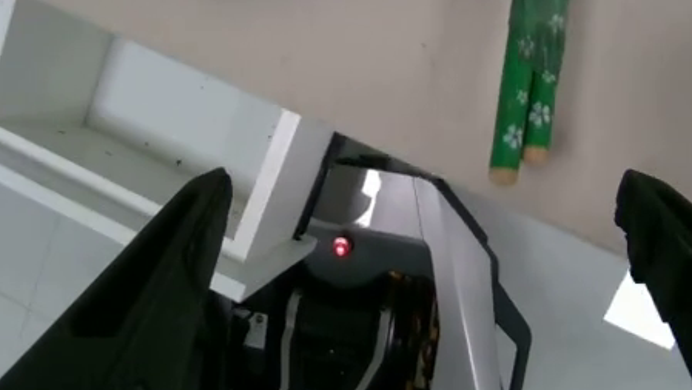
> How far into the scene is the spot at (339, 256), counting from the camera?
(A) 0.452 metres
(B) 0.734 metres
B
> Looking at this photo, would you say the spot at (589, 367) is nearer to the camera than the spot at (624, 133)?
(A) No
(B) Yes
A
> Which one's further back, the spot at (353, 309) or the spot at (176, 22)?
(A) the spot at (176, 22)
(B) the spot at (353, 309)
B
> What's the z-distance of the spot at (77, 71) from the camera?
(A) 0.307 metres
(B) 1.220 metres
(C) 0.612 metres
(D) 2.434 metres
C
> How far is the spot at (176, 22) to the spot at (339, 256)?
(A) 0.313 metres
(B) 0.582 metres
B
